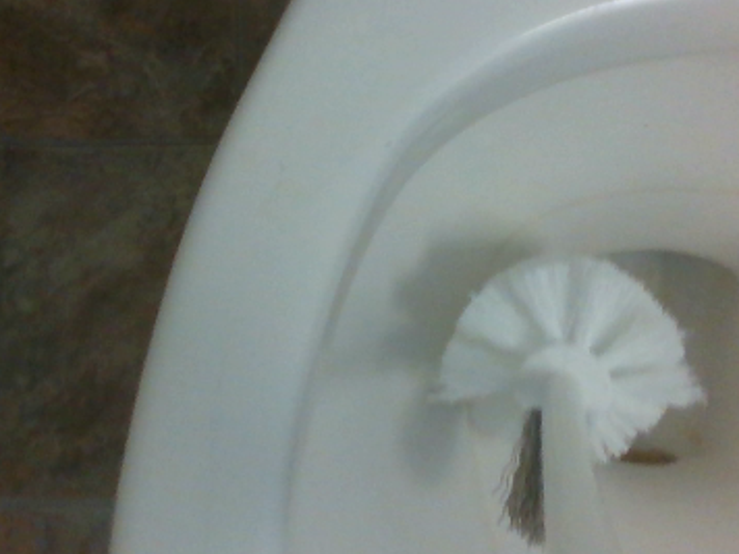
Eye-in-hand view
In this image, which is closer: point (x=111, y=372) or point (x=729, y=399)?
point (x=729, y=399)

Guess how far point (x=138, y=185) is from the lens. Measure in cm.
63.4 cm

How far off is point (x=221, y=40) from whoever took this picture, in cm?
64.9 cm

So is point (x=81, y=25) further from the camera than 30 cm, would you say? (yes/no)
yes

How distant is point (x=138, y=185) from point (x=55, y=173), in cm?
4.4 cm

Determine the distance from point (x=221, y=40) to point (x=111, y=372). Measure in cm.
18.0 cm

How far back from the lens is point (x=55, y=164), in cm?
63.6 cm

